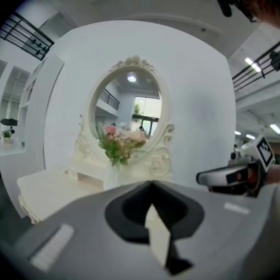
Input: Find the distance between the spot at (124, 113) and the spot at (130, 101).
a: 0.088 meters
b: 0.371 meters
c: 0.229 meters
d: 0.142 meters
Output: a: 0.088 meters
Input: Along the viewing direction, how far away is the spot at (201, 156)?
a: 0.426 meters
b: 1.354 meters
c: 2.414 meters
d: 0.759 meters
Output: a: 0.426 meters
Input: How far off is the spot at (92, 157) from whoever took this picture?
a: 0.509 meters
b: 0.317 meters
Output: a: 0.509 meters
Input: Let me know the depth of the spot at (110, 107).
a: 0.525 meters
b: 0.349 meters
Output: a: 0.525 meters
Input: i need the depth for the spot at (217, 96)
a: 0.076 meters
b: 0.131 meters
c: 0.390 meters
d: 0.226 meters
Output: c: 0.390 meters
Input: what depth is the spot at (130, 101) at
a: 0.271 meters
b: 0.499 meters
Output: b: 0.499 meters
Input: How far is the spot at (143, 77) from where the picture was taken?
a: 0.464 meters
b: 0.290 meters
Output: a: 0.464 meters
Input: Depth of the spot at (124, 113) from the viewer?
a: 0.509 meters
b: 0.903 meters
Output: a: 0.509 meters
